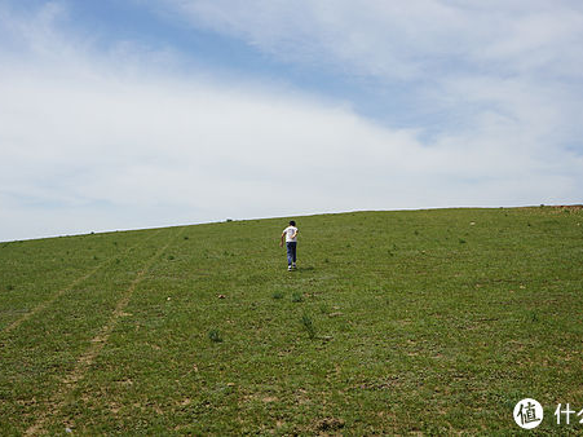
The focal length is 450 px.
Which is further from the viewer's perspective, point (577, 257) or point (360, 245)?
point (360, 245)

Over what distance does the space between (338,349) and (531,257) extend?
1849 centimetres

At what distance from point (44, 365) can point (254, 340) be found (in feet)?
20.6

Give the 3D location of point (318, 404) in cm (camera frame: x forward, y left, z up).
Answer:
(1031, -62, -428)

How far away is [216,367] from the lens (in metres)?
12.6

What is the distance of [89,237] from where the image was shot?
162 feet

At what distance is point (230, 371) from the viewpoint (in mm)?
12286

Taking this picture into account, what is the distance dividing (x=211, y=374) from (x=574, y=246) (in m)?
27.6

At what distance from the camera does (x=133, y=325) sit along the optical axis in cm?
1688

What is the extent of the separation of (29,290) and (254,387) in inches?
713

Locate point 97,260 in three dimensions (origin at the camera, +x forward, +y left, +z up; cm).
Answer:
(3357, 1464, -318)

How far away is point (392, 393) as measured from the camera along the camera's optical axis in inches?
420

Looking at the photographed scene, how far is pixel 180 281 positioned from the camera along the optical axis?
81.2 feet

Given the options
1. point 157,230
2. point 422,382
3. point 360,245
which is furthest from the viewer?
point 157,230

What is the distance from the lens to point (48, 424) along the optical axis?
32.0ft

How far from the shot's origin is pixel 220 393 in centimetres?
1100

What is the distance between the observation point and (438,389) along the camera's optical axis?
10785 millimetres

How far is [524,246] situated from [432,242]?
20.4ft

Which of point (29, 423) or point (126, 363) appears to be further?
point (126, 363)

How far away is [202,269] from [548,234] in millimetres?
26702

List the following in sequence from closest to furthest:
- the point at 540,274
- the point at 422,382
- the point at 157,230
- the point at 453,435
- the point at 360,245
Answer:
the point at 453,435 → the point at 422,382 → the point at 540,274 → the point at 360,245 → the point at 157,230

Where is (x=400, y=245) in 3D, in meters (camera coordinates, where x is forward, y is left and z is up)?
(33.65, -8.15, -2.00)

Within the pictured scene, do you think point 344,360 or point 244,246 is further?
point 244,246
